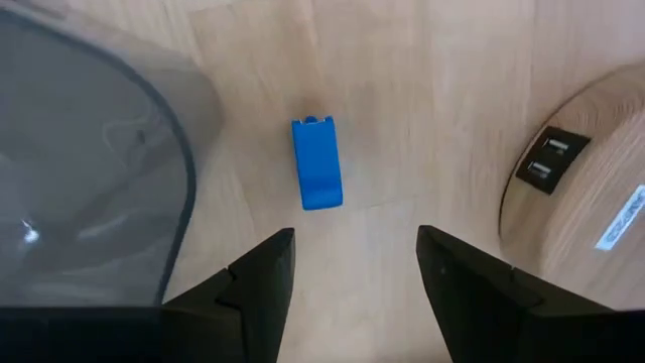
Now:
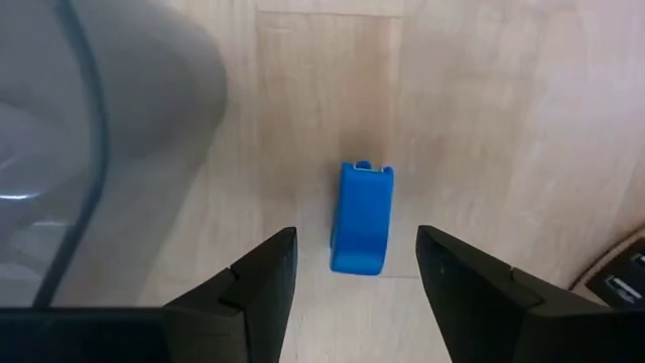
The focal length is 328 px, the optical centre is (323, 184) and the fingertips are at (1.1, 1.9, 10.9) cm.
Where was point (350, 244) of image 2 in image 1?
[313, 187]
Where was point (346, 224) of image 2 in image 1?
[305, 171]
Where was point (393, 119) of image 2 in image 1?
[323, 75]
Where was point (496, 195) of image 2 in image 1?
[426, 119]
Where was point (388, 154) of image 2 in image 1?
[326, 106]
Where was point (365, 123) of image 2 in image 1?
[301, 84]
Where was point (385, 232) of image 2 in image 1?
[338, 170]
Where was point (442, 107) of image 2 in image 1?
[362, 56]
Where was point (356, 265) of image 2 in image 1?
[322, 201]
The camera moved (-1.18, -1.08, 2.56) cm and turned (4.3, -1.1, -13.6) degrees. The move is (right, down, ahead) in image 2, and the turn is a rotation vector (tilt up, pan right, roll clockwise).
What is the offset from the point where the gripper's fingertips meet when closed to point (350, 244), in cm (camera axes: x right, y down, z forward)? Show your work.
Same point in image 1: (313, 187)
Lens distortion: small
With the camera's turn undone = (313, 187) rotated by (-4.3, 1.1, 13.6) degrees = (316, 210)
Parallax in x = 316 - 350 = -34 px
Pixels from centre = 316 - 323 = -7 px
Depth = (focal length * move right - pixels from centre * move ahead) / parallax = (328 * (-1.18) - (-7) * 2.56) / (-34) = (-387.04 - (-17.92)) / (-34) = -369.12 / (-34) = 10.9 cm
Right of the camera = (x - centre x) * depth / focal length = (350 - 323) * 10.9 / 328 = 0.9 cm
Down from the camera = (y - centre y) * depth / focal length = (244 - 184) * 10.9 / 328 = 2.0 cm
From the fingertips = (right, down, depth) - fingertips = (0.9, 2.0, 10.9) - (1.1, 1.9, 10.9) = (-0.2, 0.1, 0.0) cm
If I closed now, would that point be between the fingertips? yes
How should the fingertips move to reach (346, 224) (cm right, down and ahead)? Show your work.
Same point in image 1: (305, 171)
Lens distortion: small
With the camera's turn undone = (305, 171) rotated by (-4.3, 1.1, 13.6) degrees = (312, 192)
Parallax in x = 312 - 346 = -34 px
Pixels from centre = 312 - 323 = -11 px
Depth = (focal length * move right - pixels from centre * move ahead) / parallax = (328 * (-1.18) - (-11) * 2.56) / (-34) = (-387.04 - (-28.16)) / (-34) = -358.88 / (-34) = 10.6 cm
Right of the camera = (x - centre x) * depth / focal length = (346 - 323) * 10.6 / 328 = 0.7 cm
Down from the camera = (y - centre y) * depth / focal length = (224 - 184) * 10.6 / 328 = 1.3 cm
From the fingertips = (right, down, depth) - fingertips = (0.7, 1.3, 10.6) - (1.1, 1.9, 10.9) = (-0.4, -0.6, -0.3) cm
If I closed now, would that point be between the fingertips? yes
